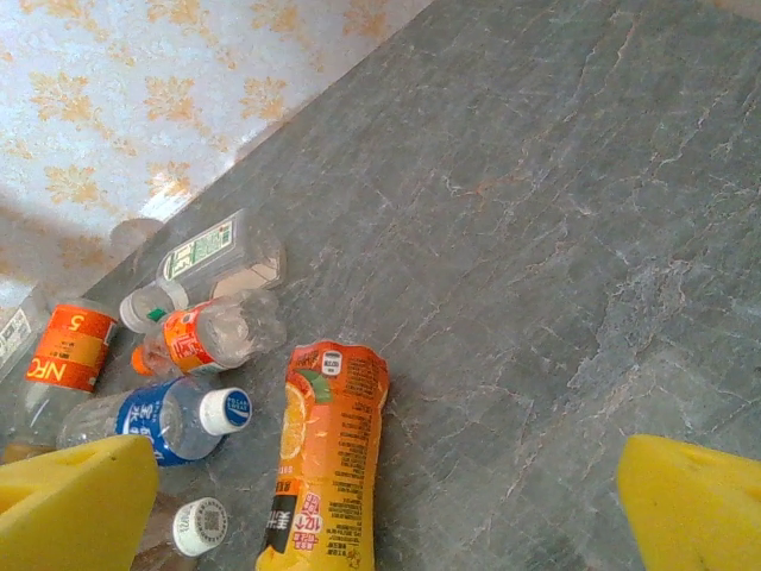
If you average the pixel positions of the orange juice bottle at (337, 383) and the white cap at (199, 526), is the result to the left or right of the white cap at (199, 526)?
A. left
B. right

B

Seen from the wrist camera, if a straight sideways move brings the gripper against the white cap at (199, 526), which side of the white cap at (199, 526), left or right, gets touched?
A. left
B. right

B

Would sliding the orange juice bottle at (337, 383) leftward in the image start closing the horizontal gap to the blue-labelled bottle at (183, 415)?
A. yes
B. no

A

